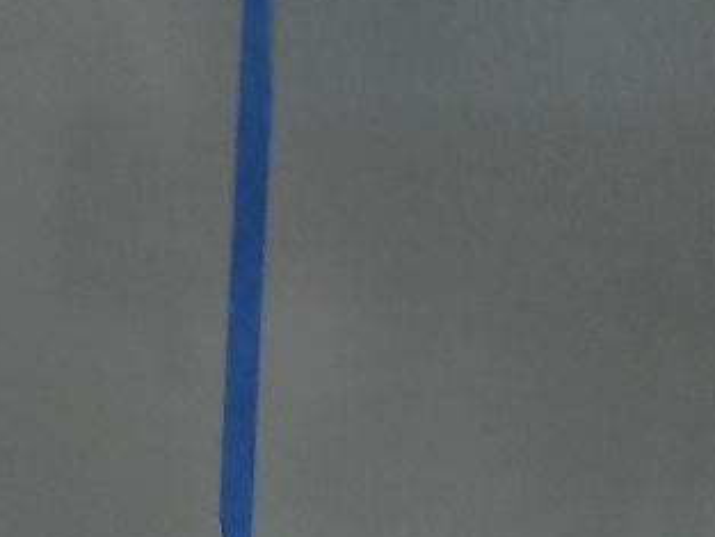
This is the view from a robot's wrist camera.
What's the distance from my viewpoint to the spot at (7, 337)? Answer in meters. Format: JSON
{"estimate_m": 0.299}

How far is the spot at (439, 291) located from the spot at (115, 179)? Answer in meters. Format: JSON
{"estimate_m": 0.095}

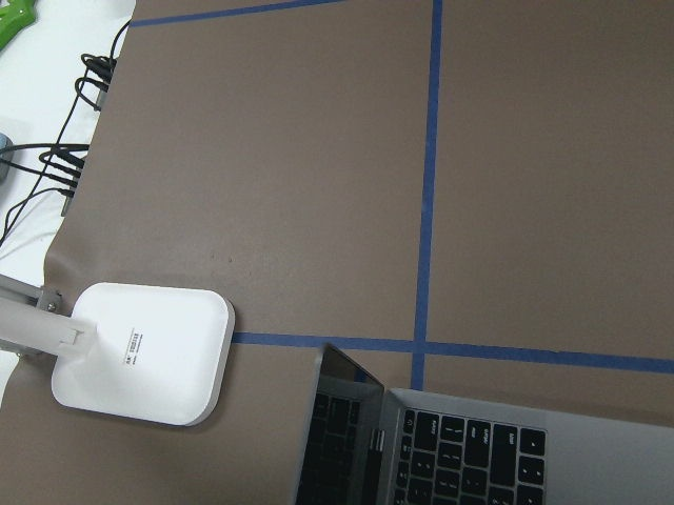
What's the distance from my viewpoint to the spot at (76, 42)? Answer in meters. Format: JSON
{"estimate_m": 0.752}

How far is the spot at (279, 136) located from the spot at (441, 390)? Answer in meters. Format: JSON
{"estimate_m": 0.302}

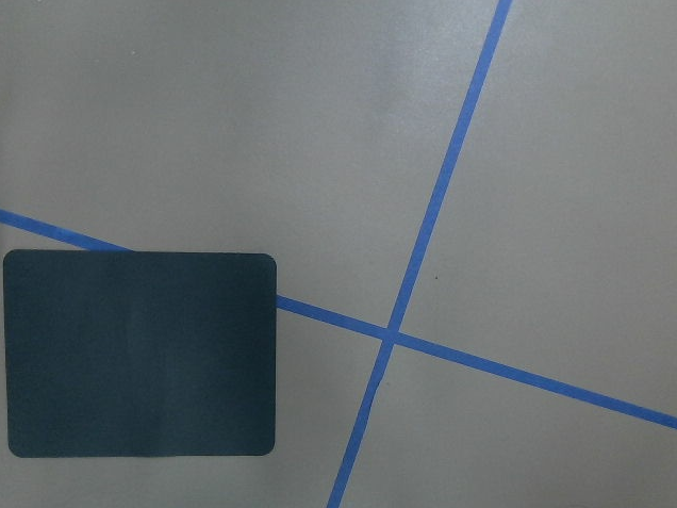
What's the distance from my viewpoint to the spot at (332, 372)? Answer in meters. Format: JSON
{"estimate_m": 0.403}

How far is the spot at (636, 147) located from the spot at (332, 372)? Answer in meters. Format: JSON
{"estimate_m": 0.312}

